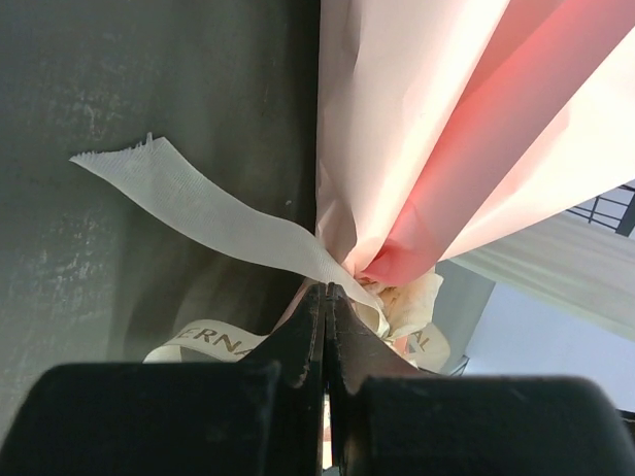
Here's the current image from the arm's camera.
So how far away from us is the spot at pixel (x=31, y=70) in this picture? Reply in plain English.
The spot at pixel (x=31, y=70) lies at roughly 109 millimeters from the camera.
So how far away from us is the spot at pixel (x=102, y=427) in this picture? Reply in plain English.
The spot at pixel (x=102, y=427) lies at roughly 31 millimeters from the camera.
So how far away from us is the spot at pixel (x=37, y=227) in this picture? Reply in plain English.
The spot at pixel (x=37, y=227) lies at roughly 125 millimeters from the camera.
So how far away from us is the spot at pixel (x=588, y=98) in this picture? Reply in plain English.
The spot at pixel (x=588, y=98) lies at roughly 148 millimeters from the camera.
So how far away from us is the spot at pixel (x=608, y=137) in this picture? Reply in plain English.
The spot at pixel (x=608, y=137) lies at roughly 159 millimeters from the camera.
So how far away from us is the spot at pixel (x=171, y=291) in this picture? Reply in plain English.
The spot at pixel (x=171, y=291) lies at roughly 176 millimeters from the camera.
